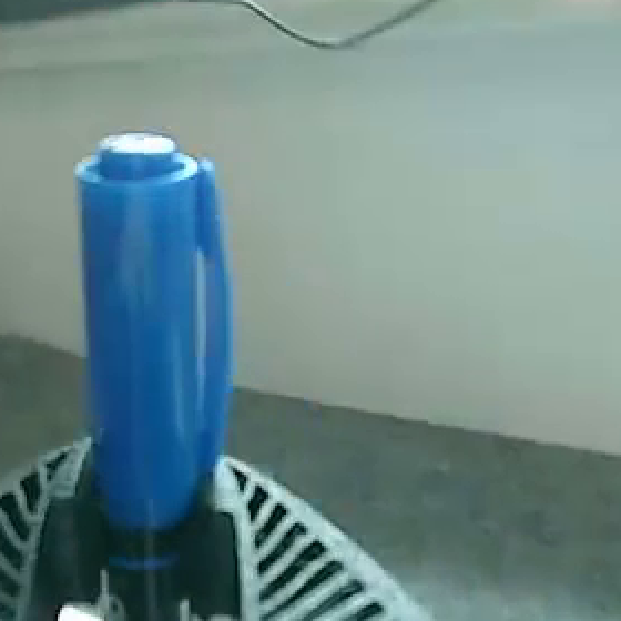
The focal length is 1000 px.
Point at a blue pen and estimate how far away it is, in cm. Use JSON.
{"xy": [151, 240], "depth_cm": 10.2}
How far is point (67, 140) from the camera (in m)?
0.656
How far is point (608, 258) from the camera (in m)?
0.481
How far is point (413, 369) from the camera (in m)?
0.589
